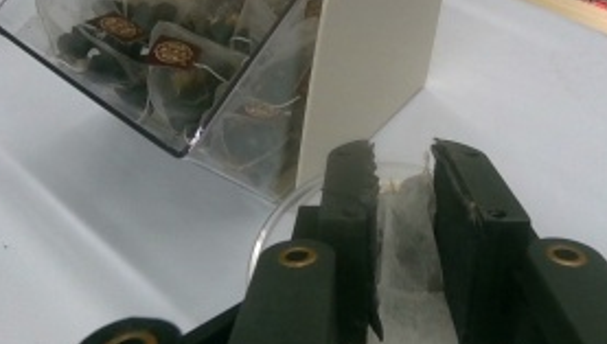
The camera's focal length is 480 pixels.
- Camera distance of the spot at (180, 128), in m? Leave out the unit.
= 0.196
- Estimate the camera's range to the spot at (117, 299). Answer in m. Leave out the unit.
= 0.215
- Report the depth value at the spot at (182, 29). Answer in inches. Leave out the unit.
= 9.0
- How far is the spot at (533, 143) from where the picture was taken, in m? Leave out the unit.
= 0.262
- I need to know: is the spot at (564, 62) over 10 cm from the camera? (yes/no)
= Yes.
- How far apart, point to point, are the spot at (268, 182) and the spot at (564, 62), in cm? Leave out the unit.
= 22.8
